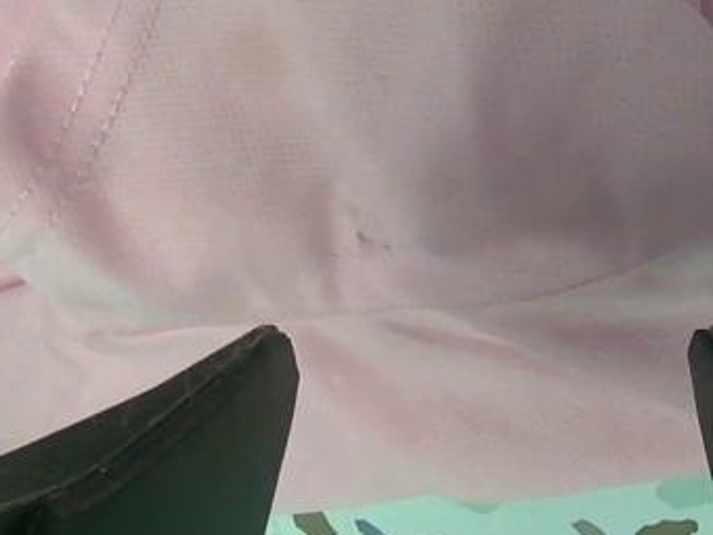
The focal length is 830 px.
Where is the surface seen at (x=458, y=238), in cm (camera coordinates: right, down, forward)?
(2.0, -0.6, 16.4)

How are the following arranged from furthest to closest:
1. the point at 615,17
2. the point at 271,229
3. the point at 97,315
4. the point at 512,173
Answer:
the point at 97,315
the point at 271,229
the point at 512,173
the point at 615,17

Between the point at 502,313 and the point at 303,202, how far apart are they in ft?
0.156

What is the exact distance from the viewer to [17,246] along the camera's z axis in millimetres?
186

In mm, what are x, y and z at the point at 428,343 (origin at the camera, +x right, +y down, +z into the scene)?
(17, 17, 189)

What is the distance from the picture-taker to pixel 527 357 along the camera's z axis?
0.180 metres

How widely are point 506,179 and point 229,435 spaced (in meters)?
0.070

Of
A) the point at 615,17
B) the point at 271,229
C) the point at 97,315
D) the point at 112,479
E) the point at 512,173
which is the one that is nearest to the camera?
the point at 112,479

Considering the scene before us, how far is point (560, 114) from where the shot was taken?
14.5 centimetres

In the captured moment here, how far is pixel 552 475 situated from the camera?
19.8 centimetres

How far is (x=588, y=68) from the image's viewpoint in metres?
0.138

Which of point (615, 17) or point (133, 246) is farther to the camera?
point (133, 246)

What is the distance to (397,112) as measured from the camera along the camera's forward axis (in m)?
0.157

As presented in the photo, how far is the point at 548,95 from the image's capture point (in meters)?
0.144

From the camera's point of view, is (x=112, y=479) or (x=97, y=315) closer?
(x=112, y=479)

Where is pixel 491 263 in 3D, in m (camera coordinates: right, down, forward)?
(0.027, -0.001, 0.164)

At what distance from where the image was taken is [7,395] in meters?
0.290

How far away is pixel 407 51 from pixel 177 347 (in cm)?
11.8

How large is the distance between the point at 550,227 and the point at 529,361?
3.7cm

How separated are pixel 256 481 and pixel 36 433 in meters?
0.186

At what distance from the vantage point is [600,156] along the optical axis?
145 millimetres

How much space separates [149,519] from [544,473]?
0.412 feet
